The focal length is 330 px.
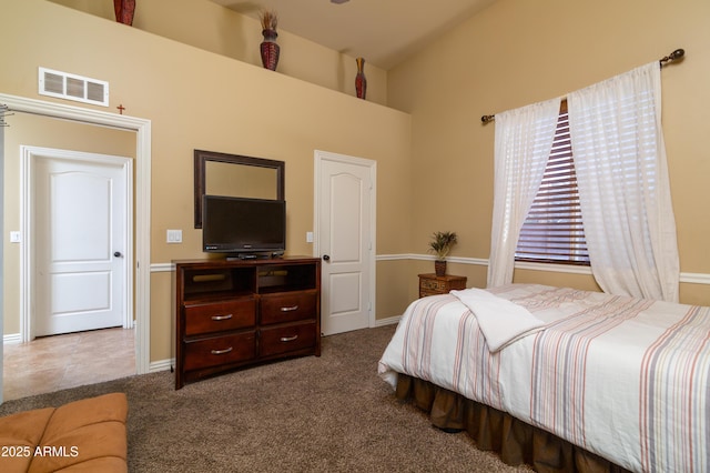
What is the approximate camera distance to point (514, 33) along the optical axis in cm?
348

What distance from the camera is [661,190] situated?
8.07ft

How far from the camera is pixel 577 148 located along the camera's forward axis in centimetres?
288

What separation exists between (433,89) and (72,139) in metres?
4.56

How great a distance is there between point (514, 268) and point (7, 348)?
544 cm

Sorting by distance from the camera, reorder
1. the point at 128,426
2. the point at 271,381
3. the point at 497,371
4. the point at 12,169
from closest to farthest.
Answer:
the point at 497,371, the point at 128,426, the point at 271,381, the point at 12,169

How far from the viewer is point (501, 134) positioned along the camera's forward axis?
3496 millimetres

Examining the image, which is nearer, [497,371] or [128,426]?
[497,371]

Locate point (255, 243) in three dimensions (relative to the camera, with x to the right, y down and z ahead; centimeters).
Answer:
(-97, 7, 323)

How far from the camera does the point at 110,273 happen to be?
437cm

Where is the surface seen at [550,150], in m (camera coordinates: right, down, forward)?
(1.85, -0.81, 3.11)

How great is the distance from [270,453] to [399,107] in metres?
4.55

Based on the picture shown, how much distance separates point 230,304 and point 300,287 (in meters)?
0.79

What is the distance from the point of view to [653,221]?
2.46 metres

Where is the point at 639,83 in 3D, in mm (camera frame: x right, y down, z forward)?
(2220, -1190, 2568)

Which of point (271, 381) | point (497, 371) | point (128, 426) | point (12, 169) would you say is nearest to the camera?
point (497, 371)

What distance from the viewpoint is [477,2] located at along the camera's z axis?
365cm

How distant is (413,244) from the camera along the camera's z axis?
4703 mm

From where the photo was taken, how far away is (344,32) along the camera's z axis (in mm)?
4164

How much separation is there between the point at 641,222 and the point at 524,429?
1905 mm

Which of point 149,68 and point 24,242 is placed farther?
point 24,242

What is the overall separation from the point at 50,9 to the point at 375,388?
12.7 ft

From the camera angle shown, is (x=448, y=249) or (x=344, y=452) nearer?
(x=344, y=452)
